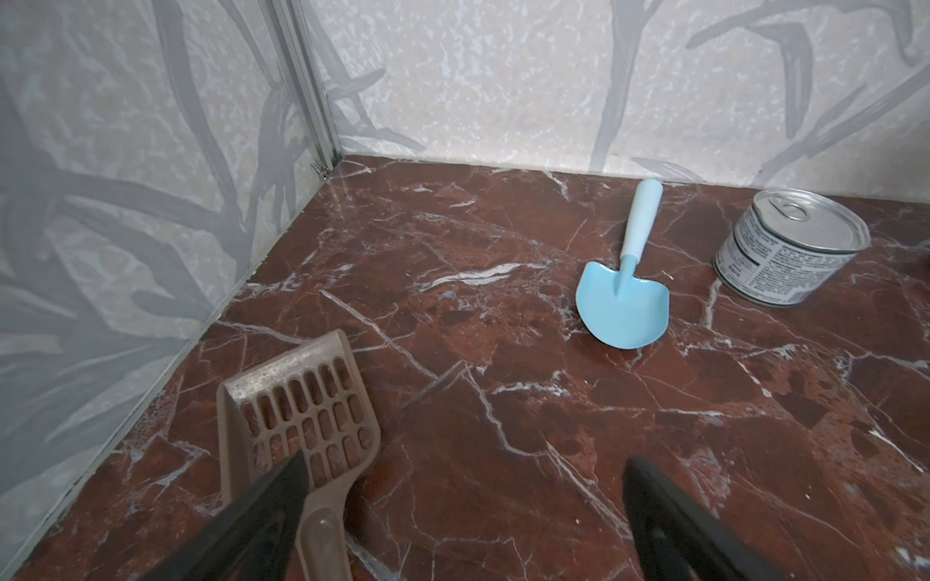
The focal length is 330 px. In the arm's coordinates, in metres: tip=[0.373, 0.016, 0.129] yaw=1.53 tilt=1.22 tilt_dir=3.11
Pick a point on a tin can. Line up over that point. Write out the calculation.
Tin can: at (785, 252)
Where the gripper would land: (464, 546)
Gap right in the picture: about 0.250 m
Gap up in the picture: about 0.161 m
Picture right, in the arm's axes = (cos(yaw), sin(yaw)) = (cos(1.53), sin(1.53)) = (0.041, 0.999)
Picture up, in the arm's axes = (-sin(yaw), cos(yaw)) = (-0.999, 0.041)
Move = gap right * picture right + gap up * picture up = 0.250 * (0.041, 0.999) + 0.161 * (-0.999, 0.041) = (-0.151, 0.256) m
Goal = tip + move = (0.373, 0.016) + (-0.151, 0.256) = (0.222, 0.272) m
Length of the move = sqrt((-0.151)^2 + 0.256^2) = 0.297 m
Lined up already (within 0.02 m)? 0.297 >= 0.02, so no
